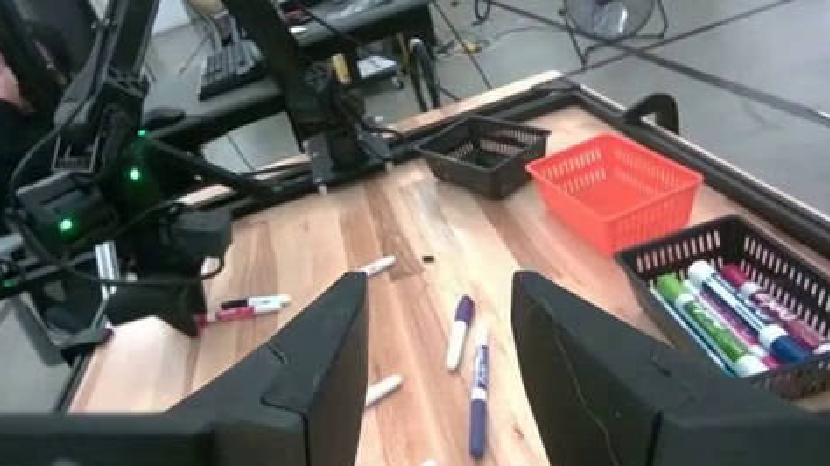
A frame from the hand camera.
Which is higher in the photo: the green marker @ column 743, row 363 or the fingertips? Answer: In the photo, the fingertips appear higher than the green marker @ column 743, row 363.
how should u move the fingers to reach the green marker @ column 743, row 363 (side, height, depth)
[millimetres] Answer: The hand-frame displacement from the fingertips to the green marker @ column 743, row 363 is 232 mm to the right, 187 mm down and 221 mm forward.
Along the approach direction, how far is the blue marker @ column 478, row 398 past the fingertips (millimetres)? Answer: The approach-axis offset between the TCP and the blue marker @ column 478, row 398 is 262 mm.
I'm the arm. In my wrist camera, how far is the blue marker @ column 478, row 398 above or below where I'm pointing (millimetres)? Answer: The gripper's vertical error to the blue marker @ column 478, row 398, expressed in its own frame, is 250 mm down.
